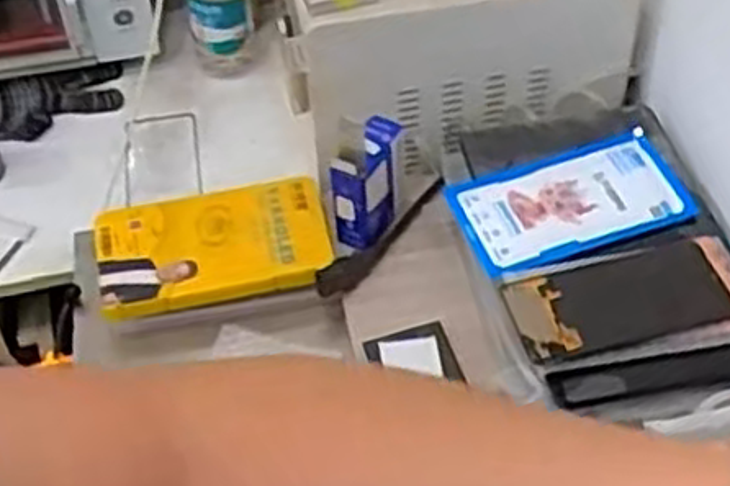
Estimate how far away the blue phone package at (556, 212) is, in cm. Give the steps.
Endpoints: (465, 236), (675, 171)
True size ≈ 17.6 cm
Size in pixels = √((675 - 465)² + (236 - 171)²) = 220 px
Focal length ≈ 1070 px
Distance = focal length · true size / size in pixels = 1070 · 17.6 / 220 = 85.6 cm
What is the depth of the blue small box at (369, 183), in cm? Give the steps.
Endpoints: (370, 117), (359, 251)
True size ≈ 11.3 cm
Size in pixels = √((370 - 359)² + (251 - 117)²) = 134 px
Distance = focal length · true size / size in pixels = 1070 · 11.3 / 134 = 90.2 cm
